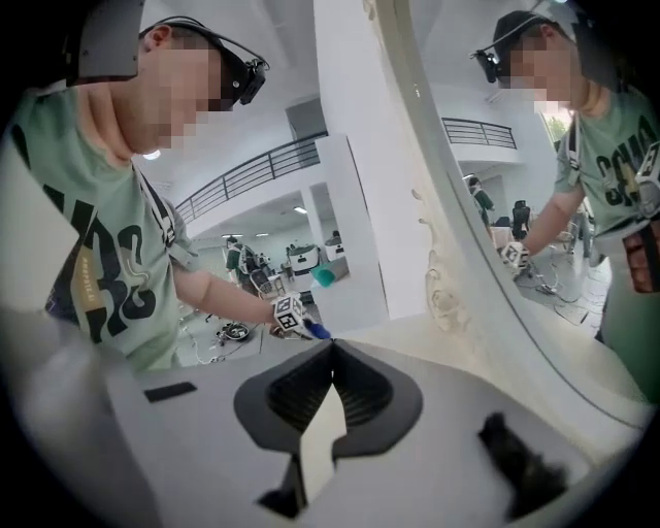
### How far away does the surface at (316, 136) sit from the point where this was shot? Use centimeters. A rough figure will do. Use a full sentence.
The surface at (316, 136) appears at a camera distance of 319 cm.

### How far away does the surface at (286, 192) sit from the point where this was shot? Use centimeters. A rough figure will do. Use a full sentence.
The surface at (286, 192) appears at a camera distance of 343 cm.

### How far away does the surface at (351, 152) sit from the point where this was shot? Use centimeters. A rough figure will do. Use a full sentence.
The surface at (351, 152) appears at a camera distance of 110 cm.

